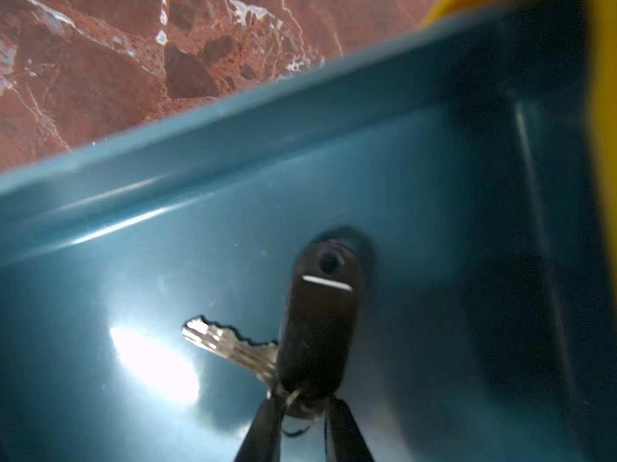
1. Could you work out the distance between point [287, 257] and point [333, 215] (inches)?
Estimated: 0.8 inches.
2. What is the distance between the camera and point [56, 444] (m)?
Roughly 0.091 metres from the viewpoint.
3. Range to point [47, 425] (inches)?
3.5 inches from the camera.
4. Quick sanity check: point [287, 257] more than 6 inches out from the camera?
No.
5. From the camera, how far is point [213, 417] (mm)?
Close to 97 millimetres.
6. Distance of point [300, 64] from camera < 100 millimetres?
No.
